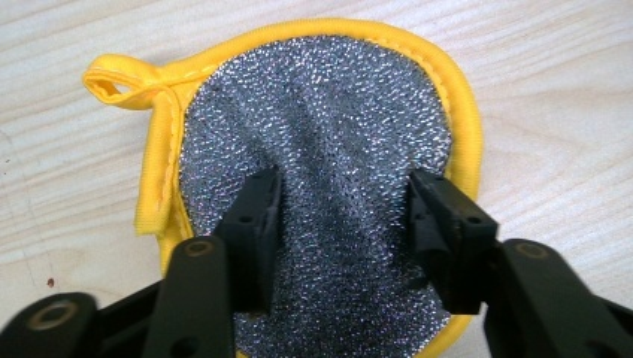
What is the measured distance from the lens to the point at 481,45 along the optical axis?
12.8 centimetres

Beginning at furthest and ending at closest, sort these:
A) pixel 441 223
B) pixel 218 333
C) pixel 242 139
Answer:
pixel 242 139 > pixel 441 223 > pixel 218 333

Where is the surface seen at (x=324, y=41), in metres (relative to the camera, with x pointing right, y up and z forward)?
(0.002, 0.042, 0.098)

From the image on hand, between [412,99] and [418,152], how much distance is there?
0.016 metres

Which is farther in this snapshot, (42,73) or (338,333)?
(42,73)

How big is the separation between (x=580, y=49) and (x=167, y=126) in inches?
6.14

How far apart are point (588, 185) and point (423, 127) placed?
0.081m

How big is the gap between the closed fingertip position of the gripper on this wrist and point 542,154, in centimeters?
8.1

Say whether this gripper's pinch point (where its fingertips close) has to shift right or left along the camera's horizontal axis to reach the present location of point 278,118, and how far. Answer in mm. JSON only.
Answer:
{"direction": "left", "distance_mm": 21}

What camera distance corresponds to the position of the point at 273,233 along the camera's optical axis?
85 millimetres

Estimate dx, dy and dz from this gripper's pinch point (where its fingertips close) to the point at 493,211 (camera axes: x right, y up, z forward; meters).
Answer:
(0.059, -0.005, 0.012)

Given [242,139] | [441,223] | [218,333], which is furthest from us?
[242,139]

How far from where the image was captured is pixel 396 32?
100 mm

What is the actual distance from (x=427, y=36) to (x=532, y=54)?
41 millimetres

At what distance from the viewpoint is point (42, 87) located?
13.5 cm

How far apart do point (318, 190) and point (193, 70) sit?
0.182 ft

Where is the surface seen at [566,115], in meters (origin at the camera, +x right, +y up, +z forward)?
(0.097, 0.025, 0.125)

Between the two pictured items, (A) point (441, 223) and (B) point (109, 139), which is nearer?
(A) point (441, 223)

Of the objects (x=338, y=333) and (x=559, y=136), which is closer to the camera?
(x=338, y=333)

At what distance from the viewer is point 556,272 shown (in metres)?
0.061

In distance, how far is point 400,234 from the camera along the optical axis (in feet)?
0.306

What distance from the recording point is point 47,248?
5.26 inches

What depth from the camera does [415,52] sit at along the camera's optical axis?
100 millimetres

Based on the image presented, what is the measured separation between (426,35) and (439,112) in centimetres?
5.0

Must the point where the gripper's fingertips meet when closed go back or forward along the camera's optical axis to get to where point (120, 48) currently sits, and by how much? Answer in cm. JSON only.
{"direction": "forward", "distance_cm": 2.1}

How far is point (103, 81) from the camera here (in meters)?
0.097

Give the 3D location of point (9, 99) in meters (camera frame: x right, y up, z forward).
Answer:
(-0.130, 0.034, 0.136)
